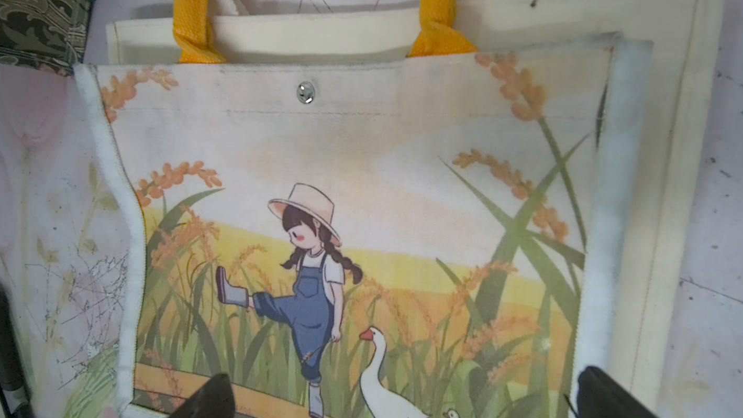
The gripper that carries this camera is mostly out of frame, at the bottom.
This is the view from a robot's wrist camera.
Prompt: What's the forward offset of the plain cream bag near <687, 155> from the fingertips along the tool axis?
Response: Something like 7.9 centimetres.

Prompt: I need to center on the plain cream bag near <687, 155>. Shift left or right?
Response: I'm going with right.

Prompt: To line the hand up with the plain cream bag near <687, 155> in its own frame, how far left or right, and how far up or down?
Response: It's 12.1 centimetres right and 3.3 centimetres up in the gripper's frame.

